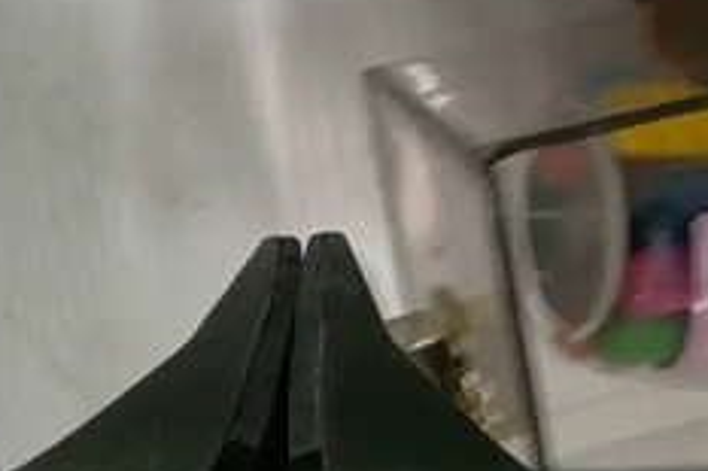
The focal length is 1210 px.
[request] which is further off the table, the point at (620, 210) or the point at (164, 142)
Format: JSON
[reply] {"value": "point at (620, 210)"}
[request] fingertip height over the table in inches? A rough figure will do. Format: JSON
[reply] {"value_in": 5}
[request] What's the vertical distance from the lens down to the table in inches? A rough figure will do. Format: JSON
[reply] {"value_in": 10}
